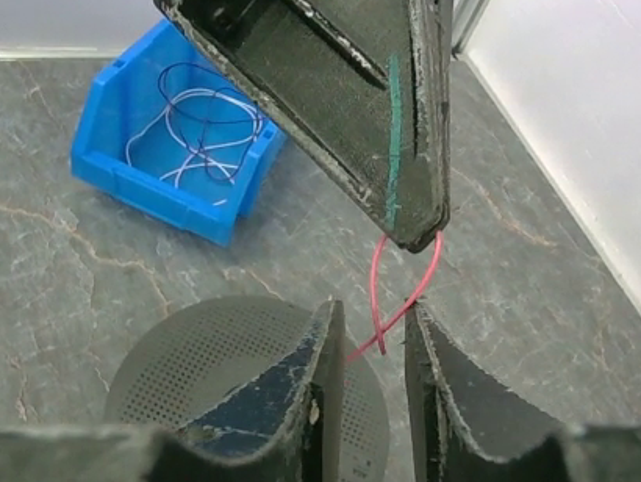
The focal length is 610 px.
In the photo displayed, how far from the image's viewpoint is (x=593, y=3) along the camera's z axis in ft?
2.424

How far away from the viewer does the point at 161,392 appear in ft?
1.408

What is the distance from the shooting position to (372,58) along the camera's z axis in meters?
0.140

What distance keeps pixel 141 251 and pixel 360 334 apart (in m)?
0.214

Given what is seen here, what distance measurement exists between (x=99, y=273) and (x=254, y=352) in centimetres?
17.2

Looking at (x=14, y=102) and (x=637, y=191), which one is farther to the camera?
(x=637, y=191)

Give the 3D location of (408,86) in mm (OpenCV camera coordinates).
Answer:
(20, -34, 135)

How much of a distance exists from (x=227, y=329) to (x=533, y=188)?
48.7cm

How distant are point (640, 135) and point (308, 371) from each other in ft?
2.404

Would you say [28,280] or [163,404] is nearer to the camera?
[163,404]

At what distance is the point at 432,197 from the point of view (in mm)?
131

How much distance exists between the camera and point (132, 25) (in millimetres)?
774

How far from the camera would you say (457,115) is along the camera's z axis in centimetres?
82.7

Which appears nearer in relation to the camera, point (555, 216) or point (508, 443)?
point (508, 443)

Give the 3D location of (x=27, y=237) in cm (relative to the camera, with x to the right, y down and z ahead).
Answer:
(-25.1, -0.3, 55.1)

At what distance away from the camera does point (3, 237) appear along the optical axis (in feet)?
1.788

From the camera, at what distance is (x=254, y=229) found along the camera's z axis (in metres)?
0.619
